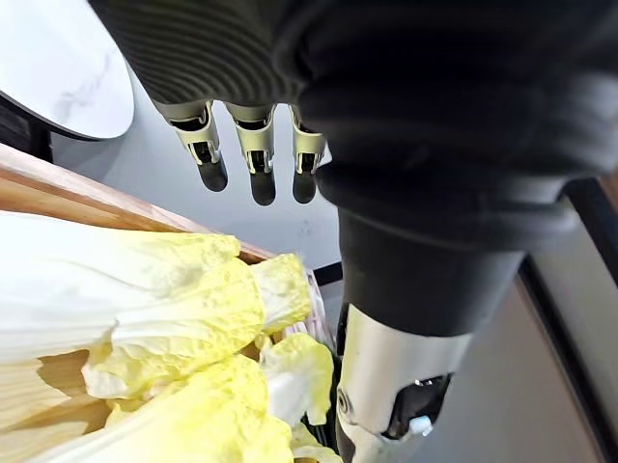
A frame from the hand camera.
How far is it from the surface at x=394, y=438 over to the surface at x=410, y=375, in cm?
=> About 3.1 cm.
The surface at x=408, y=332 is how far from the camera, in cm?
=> About 6.5 cm.
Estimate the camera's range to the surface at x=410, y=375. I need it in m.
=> About 0.069 m.
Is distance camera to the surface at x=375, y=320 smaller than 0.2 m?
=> Yes.
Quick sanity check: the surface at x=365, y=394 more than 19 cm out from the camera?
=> No.
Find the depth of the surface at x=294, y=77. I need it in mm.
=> About 61 mm.
